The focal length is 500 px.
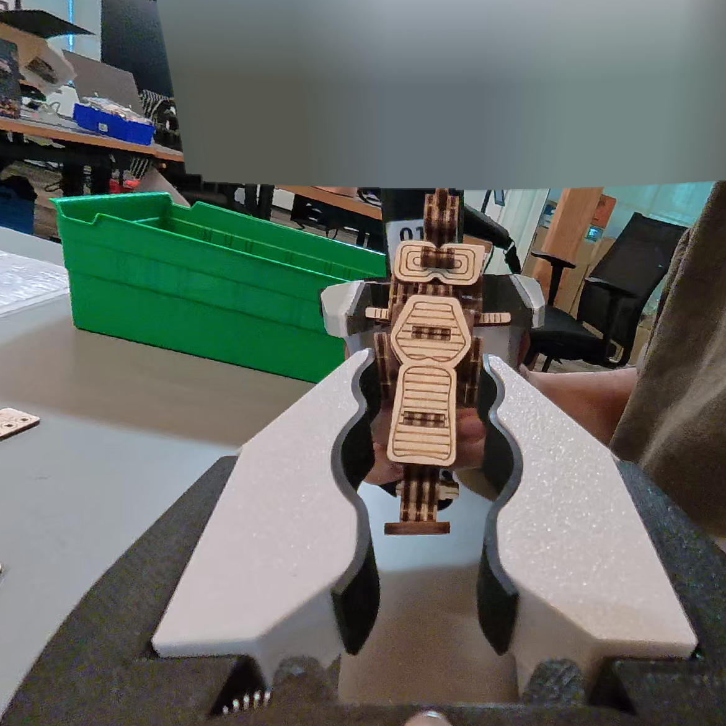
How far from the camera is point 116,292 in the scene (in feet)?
1.48

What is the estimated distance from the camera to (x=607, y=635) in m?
0.06

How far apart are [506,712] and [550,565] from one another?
24mm

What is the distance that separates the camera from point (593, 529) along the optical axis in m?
0.07

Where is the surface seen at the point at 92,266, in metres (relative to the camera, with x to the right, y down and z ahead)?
(-0.205, -0.072, 0.442)

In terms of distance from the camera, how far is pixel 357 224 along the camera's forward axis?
5.850 feet

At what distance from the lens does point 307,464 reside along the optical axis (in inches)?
3.68

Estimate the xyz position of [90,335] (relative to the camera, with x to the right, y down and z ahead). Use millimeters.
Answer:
(-219, -18, 464)

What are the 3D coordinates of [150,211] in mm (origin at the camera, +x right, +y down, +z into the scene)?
(-214, -156, 589)

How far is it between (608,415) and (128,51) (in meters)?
6.61

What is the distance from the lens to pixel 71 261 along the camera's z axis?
443 millimetres

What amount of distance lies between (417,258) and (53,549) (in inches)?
8.43

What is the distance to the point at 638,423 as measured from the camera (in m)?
0.26

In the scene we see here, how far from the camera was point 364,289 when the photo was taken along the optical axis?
0.17 m

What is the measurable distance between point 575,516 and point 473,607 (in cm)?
20.1

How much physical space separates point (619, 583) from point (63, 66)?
122.48 inches

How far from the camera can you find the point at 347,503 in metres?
0.08
